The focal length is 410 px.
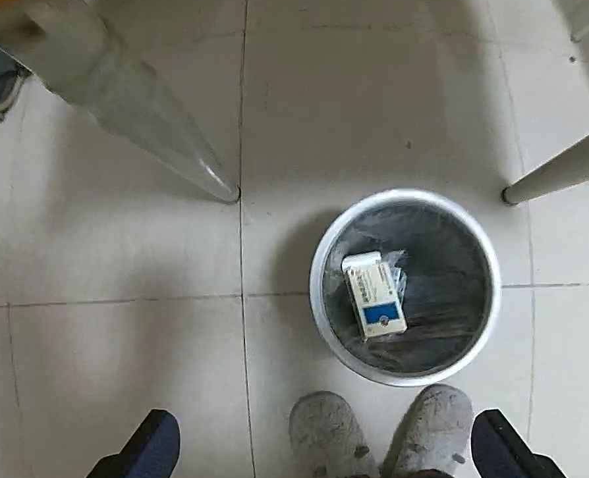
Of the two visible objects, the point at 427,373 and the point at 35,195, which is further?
the point at 35,195

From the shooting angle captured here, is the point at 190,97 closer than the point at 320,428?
No

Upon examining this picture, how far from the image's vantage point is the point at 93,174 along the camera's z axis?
2.654 ft

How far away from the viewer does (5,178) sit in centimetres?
82.7

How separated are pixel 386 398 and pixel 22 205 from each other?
933mm

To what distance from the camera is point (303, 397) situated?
73.8 cm

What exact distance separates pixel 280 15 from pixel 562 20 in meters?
0.761

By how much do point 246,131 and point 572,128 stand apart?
0.756m

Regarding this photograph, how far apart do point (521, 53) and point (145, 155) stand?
2.968ft

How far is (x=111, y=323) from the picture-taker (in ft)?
2.507

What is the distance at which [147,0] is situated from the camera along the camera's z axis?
0.867 meters

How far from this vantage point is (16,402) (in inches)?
29.50

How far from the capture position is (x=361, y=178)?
78.2 centimetres

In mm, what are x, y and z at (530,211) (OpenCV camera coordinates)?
(503, -77, 764)

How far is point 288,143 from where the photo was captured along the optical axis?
79.6 centimetres

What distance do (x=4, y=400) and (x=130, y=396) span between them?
38.8 cm

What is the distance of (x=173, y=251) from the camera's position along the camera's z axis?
0.779 metres

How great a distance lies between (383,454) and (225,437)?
324mm

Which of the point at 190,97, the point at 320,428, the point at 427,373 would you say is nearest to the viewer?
the point at 427,373

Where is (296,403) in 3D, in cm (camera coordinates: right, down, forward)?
(0.2, 31.7, 73.6)

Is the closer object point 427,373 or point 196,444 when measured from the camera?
point 427,373

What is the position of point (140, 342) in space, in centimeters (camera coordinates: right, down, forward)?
(-31.6, 19.9, 75.7)

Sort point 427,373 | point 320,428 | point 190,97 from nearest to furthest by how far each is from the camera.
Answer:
point 427,373, point 320,428, point 190,97
